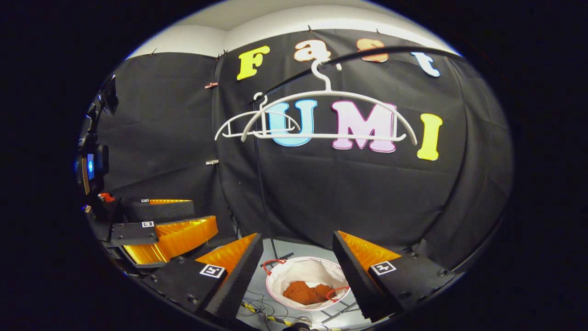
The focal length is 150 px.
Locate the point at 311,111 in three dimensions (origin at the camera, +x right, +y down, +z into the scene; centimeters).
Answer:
(9.1, -35.9, 75.3)

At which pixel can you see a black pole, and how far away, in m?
(261, 184), 0.793 m

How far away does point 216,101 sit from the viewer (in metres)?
0.89

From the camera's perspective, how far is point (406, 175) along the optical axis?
659 millimetres

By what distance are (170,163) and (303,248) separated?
1.36 meters

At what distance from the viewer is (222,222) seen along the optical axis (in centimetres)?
111.2

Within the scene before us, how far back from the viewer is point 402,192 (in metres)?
0.69

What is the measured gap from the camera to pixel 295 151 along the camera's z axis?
858mm

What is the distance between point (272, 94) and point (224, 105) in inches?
15.84

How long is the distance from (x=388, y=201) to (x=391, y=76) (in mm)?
837

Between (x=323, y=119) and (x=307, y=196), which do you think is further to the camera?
(x=307, y=196)

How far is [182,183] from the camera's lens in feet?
2.90

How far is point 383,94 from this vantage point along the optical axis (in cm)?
57.6

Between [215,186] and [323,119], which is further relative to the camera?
[215,186]

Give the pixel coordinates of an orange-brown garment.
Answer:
(306,292)

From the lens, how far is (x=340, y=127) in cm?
72.6

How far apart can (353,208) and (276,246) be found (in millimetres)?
855

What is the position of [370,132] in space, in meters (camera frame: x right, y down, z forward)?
(0.393, -0.217, 0.675)

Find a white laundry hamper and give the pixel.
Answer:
[302,271]

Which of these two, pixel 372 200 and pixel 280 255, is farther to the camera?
pixel 280 255
